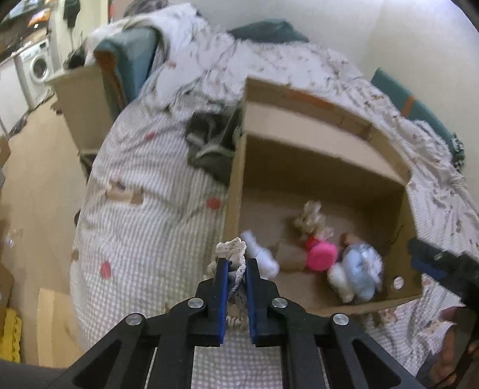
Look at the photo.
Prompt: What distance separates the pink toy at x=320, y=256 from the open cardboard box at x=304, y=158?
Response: 12.9 centimetres

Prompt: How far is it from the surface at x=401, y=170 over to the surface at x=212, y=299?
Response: 36.7 centimetres

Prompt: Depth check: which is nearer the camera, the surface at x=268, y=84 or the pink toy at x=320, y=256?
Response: the pink toy at x=320, y=256

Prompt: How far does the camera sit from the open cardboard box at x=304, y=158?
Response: 24.2 centimetres

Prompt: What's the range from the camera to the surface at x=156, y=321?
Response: 6.4 centimetres

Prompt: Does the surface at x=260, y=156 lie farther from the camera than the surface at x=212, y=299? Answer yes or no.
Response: yes

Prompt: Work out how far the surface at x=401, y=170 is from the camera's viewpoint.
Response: 27.1 centimetres

